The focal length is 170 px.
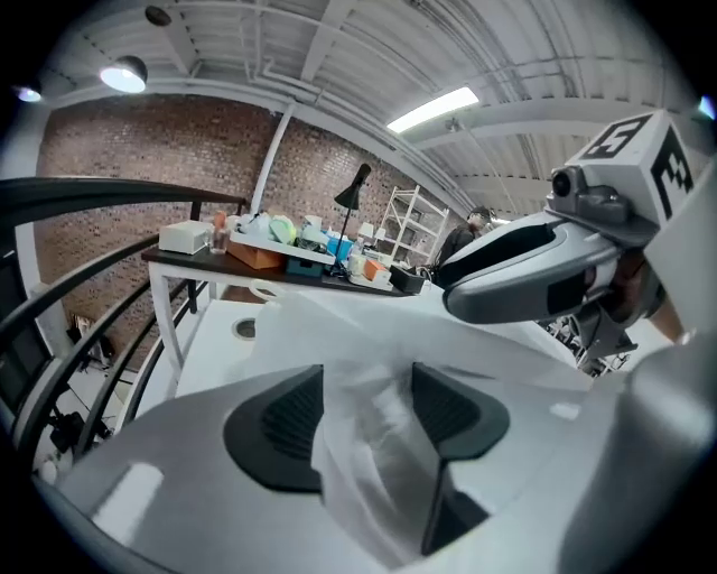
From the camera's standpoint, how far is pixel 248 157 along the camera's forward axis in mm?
1794

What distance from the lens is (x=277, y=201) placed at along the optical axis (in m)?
2.220

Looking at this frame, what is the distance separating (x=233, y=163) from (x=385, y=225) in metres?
2.740

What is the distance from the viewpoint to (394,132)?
2.044 metres

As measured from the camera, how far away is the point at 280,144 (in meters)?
1.905

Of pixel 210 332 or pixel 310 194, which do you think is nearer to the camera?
pixel 210 332

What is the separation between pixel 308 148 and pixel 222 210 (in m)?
1.558

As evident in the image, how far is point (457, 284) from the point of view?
97 mm

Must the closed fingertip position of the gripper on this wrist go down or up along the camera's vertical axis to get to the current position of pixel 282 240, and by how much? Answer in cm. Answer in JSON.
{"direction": "up", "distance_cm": 20.8}

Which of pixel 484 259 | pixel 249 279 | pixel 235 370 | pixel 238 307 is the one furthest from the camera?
pixel 249 279

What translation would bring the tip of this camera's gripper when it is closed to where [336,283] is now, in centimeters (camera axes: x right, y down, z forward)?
(-11.7, -5.4, 58.1)

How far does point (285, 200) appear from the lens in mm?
2261

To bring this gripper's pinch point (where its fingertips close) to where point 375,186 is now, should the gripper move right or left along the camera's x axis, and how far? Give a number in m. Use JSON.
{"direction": "right", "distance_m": 0.218}

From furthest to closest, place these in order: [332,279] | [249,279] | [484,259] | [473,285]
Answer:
[332,279]
[249,279]
[484,259]
[473,285]

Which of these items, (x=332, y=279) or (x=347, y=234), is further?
(x=347, y=234)

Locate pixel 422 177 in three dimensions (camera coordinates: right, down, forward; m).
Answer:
(1.240, -2.199, 3.098)

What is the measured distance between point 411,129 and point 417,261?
274.2 cm

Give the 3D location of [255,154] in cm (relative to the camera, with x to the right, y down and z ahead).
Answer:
(-152.0, -183.4, 182.4)

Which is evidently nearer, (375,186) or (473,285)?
(473,285)

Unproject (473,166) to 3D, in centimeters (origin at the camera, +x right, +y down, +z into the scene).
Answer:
(212.9, -226.4, 256.1)

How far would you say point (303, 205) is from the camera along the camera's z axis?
2413 millimetres

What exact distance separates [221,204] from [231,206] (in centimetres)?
15.5

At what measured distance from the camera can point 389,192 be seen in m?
2.952

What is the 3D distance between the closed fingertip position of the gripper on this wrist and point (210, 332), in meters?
0.288

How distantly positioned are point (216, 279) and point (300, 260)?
1.017ft

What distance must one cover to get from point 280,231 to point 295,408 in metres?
0.624

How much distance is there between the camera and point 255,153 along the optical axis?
1.816m
